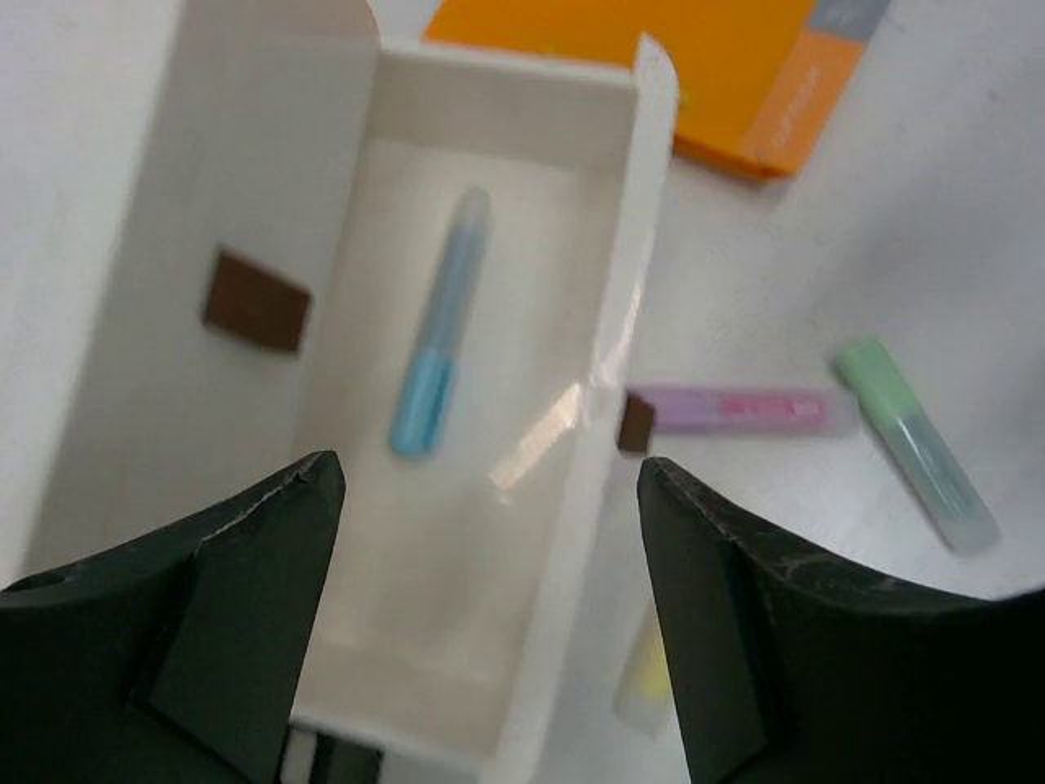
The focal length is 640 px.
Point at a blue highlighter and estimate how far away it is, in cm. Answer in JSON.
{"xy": [418, 420], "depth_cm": 26.5}
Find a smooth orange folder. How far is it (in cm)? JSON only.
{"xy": [763, 66], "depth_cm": 35.2}
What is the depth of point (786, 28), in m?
0.355
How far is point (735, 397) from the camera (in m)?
0.344
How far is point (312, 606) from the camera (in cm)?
13.2
